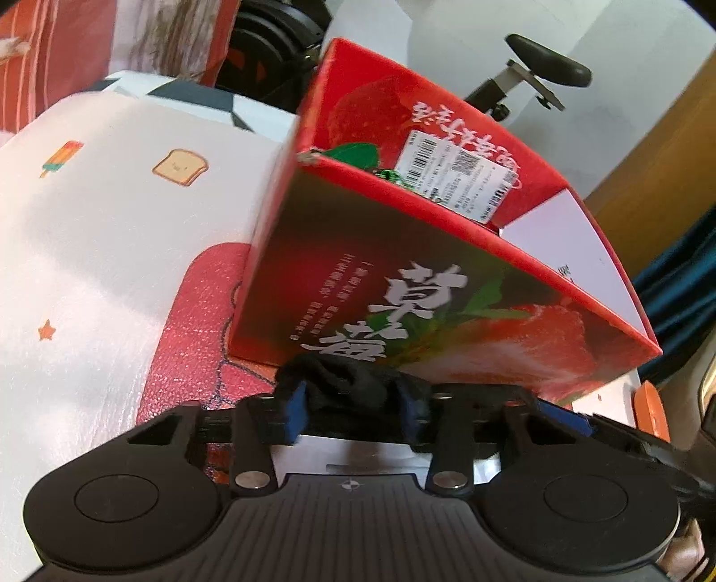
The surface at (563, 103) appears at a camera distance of 742 mm.
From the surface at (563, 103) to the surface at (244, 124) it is 977 mm.
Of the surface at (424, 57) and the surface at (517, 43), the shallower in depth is the surface at (517, 43).
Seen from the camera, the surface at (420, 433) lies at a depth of 100 mm.
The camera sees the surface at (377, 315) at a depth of 139 mm.
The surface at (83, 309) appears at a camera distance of 145 mm.
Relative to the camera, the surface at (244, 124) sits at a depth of 310 mm.
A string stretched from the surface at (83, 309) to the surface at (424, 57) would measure 1109 mm.
